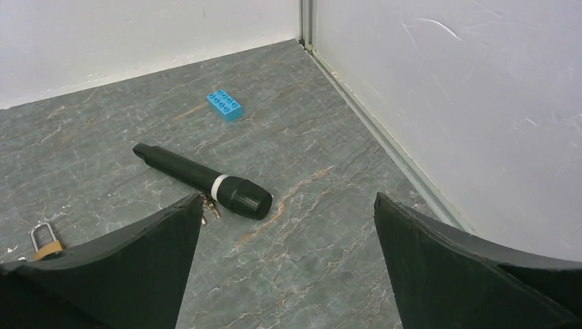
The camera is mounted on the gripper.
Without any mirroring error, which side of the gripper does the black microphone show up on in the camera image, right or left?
left
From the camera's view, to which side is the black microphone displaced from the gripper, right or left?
left
